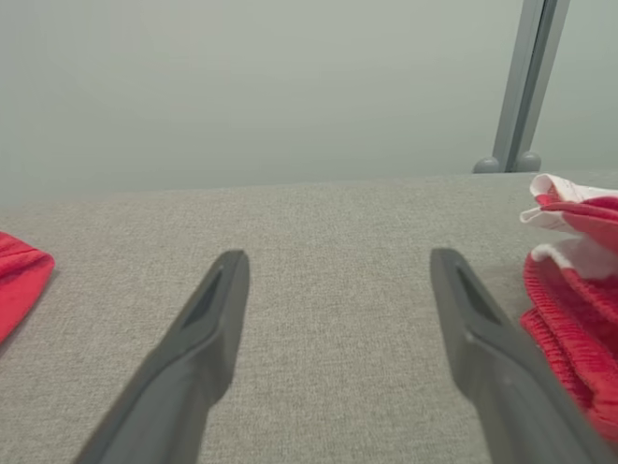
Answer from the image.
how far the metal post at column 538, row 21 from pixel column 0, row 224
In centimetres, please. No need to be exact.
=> roughly 65 centimetres
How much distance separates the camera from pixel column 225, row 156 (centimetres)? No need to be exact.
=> Somewhere near 68 centimetres.
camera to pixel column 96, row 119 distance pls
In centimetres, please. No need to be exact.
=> Around 64 centimetres.
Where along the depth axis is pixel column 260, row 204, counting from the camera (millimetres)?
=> Maybe 368 millimetres.
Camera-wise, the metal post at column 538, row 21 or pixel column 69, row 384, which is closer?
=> I'd say pixel column 69, row 384.
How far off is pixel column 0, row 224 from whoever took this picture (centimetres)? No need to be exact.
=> About 38 centimetres.
